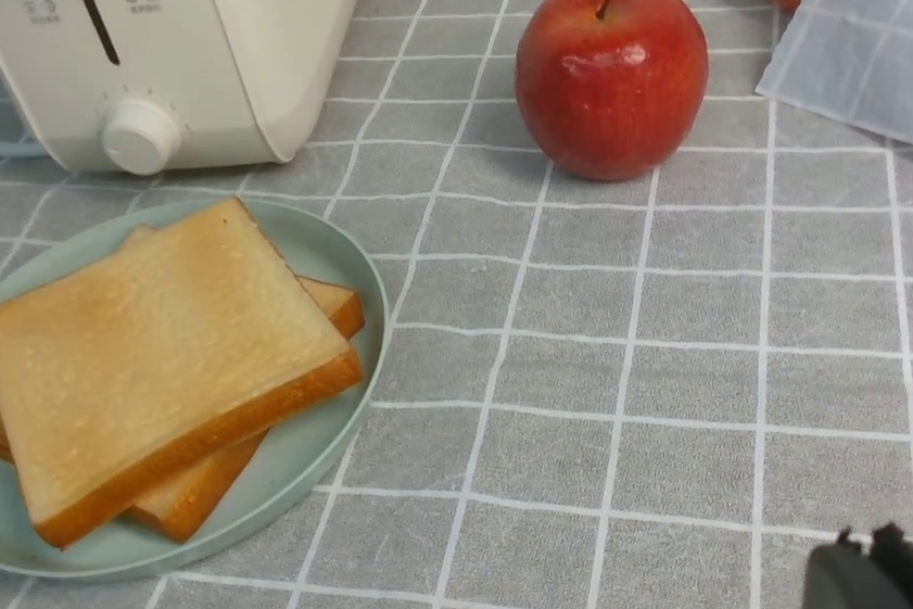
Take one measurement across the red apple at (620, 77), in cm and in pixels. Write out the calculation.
Real size ≈ 7.9 cm
Endpoints: (514, 71), (706, 82)
Apparent size = √((706 − 514)² + (82 − 71)²) = 192 px
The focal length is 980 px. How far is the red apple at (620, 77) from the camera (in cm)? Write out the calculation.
Distance from the camera = focal length × real size / apparent size = 980 × 7.9 / 192 = 40.3 cm
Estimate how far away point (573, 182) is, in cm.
44.4
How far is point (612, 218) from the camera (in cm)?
42.5
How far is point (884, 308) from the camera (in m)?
0.368
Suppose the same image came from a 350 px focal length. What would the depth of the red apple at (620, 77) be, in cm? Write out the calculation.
Distance from the camera = focal length × real size / apparent size = 350 × 7.9 / 192 = 14.4 cm
